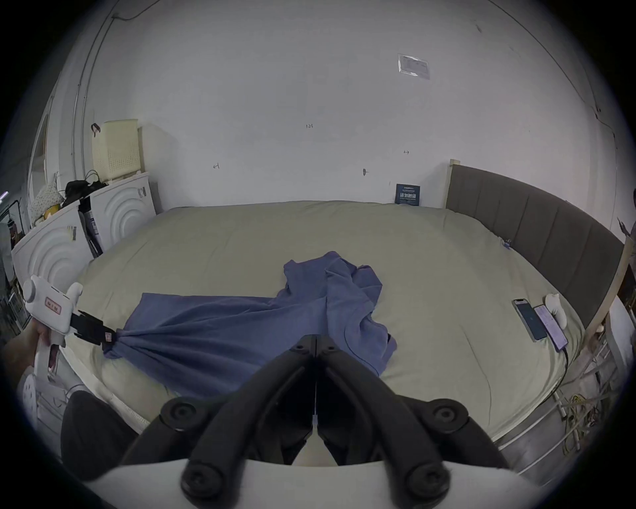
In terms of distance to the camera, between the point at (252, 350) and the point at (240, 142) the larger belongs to the point at (240, 142).
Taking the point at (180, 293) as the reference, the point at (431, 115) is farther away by 465 mm.
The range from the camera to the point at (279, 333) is 289 mm.
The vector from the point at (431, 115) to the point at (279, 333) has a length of 1400 mm.
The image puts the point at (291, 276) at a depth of 421 mm.
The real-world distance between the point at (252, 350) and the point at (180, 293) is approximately 260 mm.
